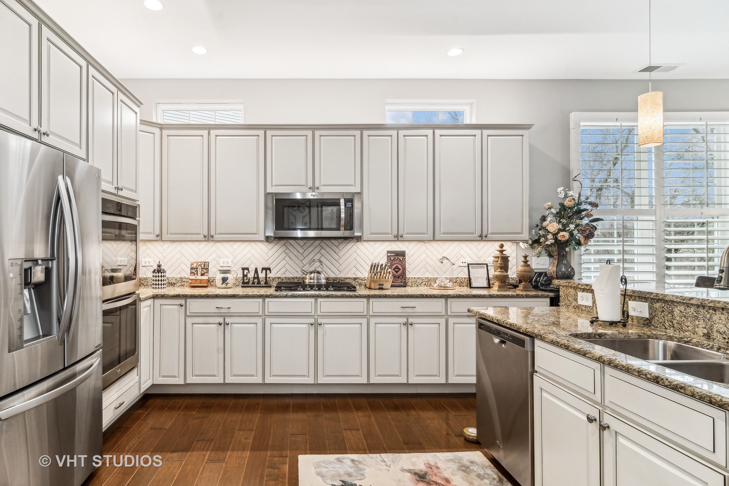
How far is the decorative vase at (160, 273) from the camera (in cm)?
361.0
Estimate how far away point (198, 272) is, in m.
3.61
